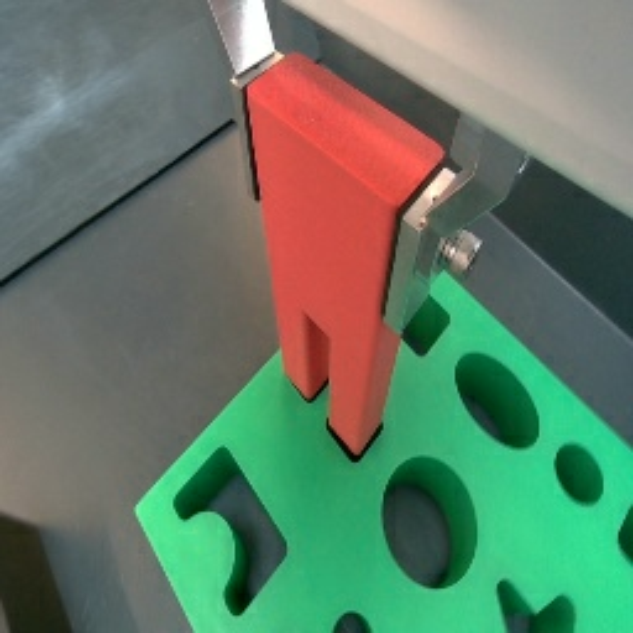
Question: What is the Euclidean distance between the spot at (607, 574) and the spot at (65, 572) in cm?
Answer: Roughly 32.2 centimeters

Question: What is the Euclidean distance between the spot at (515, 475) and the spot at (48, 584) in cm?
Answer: Roughly 29.1 centimeters

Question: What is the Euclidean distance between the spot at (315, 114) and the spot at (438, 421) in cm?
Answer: Roughly 17.0 centimeters

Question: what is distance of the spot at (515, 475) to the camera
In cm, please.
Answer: Roughly 22.2 centimeters

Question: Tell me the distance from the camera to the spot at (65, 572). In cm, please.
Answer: Roughly 25.2 centimeters

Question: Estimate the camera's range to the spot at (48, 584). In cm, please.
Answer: Roughly 24.1 centimeters

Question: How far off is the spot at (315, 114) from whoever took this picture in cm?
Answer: Roughly 11.8 centimeters

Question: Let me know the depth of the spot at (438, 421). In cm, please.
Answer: Roughly 23.6 centimeters

